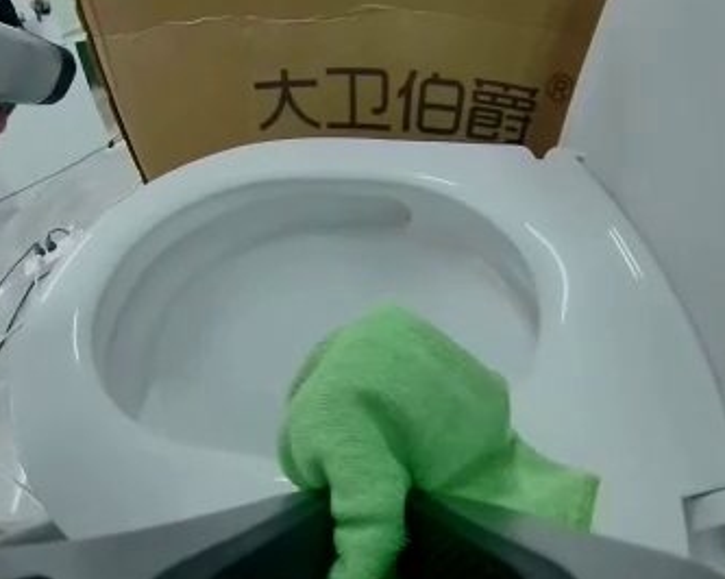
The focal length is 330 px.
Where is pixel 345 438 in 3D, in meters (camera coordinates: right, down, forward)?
(-0.006, 0.046, 0.095)

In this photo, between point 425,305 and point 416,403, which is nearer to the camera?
point 416,403

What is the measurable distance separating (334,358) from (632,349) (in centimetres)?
15.4

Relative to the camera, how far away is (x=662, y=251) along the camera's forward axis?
16.1 cm

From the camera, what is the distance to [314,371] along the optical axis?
4.35 inches

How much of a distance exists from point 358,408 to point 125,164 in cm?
165.7

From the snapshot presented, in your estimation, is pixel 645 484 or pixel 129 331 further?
pixel 129 331

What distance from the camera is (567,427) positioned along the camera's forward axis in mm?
129

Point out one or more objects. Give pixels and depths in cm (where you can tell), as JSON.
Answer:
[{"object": "bunched green cloth", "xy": [397, 416], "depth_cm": 9.9}, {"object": "white toilet seat", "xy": [57, 371]}]

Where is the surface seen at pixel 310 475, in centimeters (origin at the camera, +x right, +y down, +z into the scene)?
(-1.7, 6.0, 9.6)

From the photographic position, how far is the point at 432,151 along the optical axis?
301 millimetres

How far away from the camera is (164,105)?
0.391 m

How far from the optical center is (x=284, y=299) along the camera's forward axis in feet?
1.096

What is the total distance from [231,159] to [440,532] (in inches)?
13.05

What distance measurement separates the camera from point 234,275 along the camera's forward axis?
1.075 ft

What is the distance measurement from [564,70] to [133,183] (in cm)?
137.4

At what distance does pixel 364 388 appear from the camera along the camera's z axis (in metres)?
0.101
